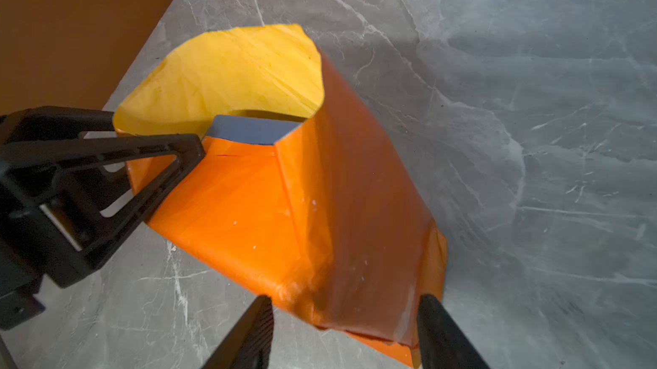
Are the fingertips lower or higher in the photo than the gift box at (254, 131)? In the photo, the fingertips appear lower than the gift box at (254, 131).
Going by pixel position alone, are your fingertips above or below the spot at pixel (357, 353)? In the 2D image, the fingertips are above the spot at pixel (357, 353).
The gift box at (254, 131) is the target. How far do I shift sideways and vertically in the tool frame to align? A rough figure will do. It's 5cm left and 2cm up in the gripper's frame.
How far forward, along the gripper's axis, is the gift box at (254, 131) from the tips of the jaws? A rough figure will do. The gift box at (254, 131): 9cm.
